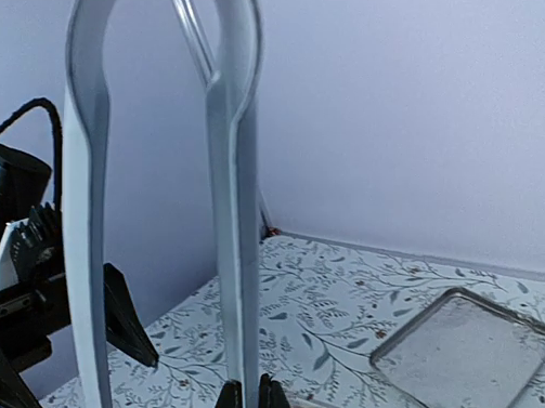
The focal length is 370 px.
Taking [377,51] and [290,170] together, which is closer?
[377,51]

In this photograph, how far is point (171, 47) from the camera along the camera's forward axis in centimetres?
72.0

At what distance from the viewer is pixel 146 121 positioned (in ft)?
2.293

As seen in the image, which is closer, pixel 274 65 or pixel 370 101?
pixel 370 101

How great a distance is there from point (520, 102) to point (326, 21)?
12.48 inches

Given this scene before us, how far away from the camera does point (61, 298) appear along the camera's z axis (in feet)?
0.755

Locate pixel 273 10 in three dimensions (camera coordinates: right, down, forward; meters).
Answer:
(0.006, -0.343, 0.593)

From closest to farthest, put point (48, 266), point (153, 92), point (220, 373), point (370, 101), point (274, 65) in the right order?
point (48, 266), point (220, 373), point (370, 101), point (274, 65), point (153, 92)

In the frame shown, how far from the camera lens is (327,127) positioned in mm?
642

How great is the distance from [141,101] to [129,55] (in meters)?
0.098

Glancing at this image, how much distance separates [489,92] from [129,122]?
2.042 feet

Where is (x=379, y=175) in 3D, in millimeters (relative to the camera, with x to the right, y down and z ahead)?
(183, -48, 611)

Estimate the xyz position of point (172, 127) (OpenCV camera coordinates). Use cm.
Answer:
(-20.7, -16.1, 74.0)

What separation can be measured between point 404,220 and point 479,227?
0.450 ft

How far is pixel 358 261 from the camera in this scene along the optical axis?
0.646 metres

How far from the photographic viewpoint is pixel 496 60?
1.279ft

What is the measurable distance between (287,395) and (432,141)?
1.342ft

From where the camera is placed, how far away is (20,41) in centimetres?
50.5

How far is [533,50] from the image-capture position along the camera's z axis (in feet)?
1.145

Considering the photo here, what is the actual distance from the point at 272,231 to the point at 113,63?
52.5cm

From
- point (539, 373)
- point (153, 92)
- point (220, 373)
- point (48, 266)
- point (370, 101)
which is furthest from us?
point (153, 92)

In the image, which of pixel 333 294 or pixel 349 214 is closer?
pixel 333 294

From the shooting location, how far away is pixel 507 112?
41.1 centimetres
